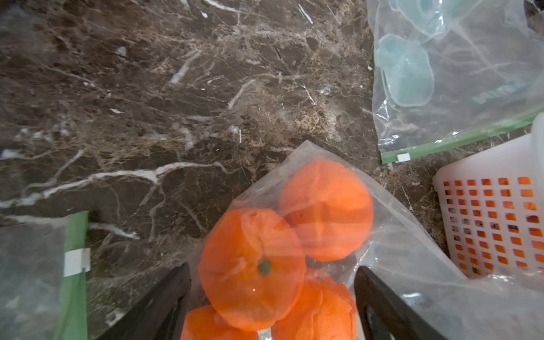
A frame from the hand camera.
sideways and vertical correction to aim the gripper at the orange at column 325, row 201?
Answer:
You'd go 4.3 cm right and 0.2 cm up.
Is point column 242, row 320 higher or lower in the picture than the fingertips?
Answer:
In the picture, point column 242, row 320 appears lower than the fingertips.
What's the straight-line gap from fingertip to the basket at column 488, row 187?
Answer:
Roughly 25.2 cm.
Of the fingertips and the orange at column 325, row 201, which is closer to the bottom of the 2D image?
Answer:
The fingertips are nearer the bottom of the 2D image than the orange at column 325, row 201.
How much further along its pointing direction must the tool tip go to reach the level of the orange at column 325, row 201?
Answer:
Approx. 5.7 cm.
